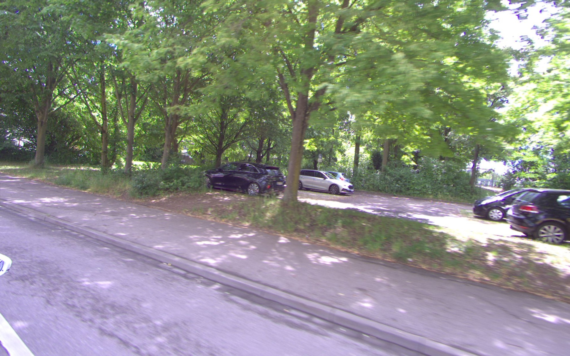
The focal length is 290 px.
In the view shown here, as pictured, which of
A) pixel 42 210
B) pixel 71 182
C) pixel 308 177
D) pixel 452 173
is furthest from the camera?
pixel 452 173

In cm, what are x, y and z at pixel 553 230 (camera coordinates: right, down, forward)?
(701, 113, 768)

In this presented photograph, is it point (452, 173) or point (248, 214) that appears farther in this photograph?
point (452, 173)

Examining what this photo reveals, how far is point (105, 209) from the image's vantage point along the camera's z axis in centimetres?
831

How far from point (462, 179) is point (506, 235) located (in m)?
18.1

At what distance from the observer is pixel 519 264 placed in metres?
5.93

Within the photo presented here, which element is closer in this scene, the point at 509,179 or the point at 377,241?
the point at 377,241

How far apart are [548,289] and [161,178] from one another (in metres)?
11.1

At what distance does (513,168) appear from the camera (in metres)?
33.5

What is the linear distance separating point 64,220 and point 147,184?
12.3 ft

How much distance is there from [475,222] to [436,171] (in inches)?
646

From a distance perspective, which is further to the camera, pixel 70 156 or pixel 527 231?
pixel 70 156

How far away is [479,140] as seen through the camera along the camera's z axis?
582 centimetres

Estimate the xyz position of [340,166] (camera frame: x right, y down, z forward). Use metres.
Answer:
(5.80, -2.00, 31.53)

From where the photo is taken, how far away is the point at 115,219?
719 centimetres

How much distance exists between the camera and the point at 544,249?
22.6 ft

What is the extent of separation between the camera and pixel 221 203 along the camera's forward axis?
9.75 m

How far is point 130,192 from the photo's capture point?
1048 cm

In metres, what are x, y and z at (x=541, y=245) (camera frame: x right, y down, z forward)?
(6.25, 1.40, 7.17)

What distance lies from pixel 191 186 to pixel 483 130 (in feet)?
29.7

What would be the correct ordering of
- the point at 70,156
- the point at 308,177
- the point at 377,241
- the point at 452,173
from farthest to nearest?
1. the point at 452,173
2. the point at 70,156
3. the point at 308,177
4. the point at 377,241

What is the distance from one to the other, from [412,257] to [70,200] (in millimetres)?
9978

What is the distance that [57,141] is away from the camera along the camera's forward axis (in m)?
23.1
